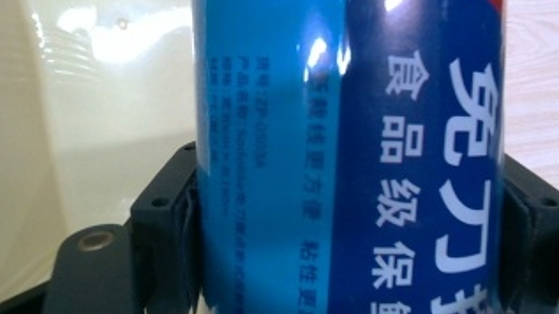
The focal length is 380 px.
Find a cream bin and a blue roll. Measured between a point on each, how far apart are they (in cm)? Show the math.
Cream bin: pixel (55, 104), depth ≈ 30.9 cm
Blue roll: pixel (346, 140), depth ≈ 5.6 cm
Offset in the image plane ≈ 20.5 cm
Depth offset = 30.9 − 5.6 = 25.3 cm
Distance = √(offset in the image plane² + depth offset²) = √(20.5² + 25.3²) = 32.6 cm
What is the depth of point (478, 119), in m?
0.061
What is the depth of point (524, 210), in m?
0.071
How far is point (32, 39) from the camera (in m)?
0.299
